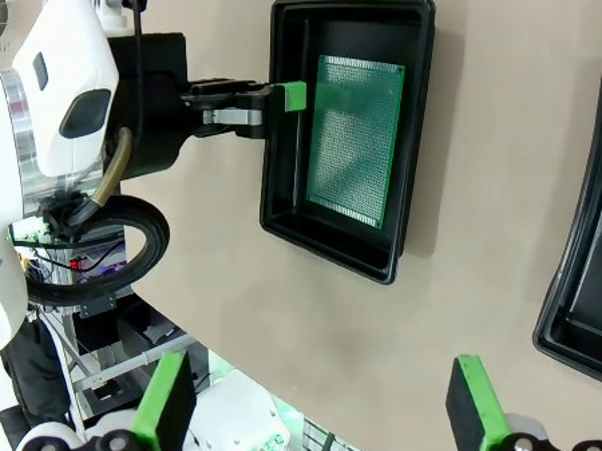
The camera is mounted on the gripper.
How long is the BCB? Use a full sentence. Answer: In the real world, the longest dimension of the BCB is about 11.9 cm.
